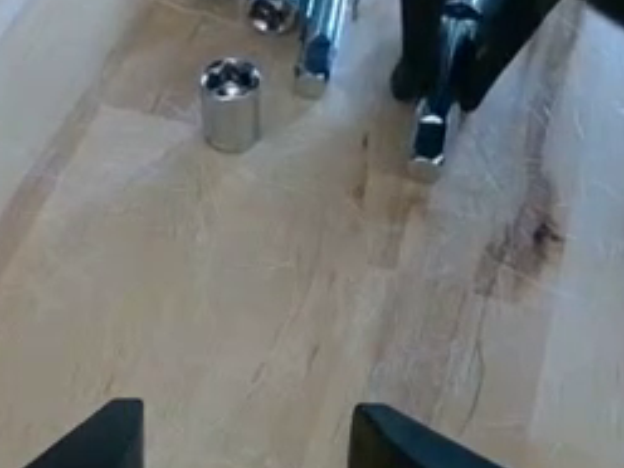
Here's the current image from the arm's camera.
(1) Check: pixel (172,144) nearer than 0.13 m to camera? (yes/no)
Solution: no
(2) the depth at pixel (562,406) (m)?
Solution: 0.193 m
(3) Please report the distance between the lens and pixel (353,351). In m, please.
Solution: 0.198 m
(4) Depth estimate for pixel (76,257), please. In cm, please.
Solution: 20.8 cm
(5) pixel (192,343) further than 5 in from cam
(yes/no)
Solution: yes
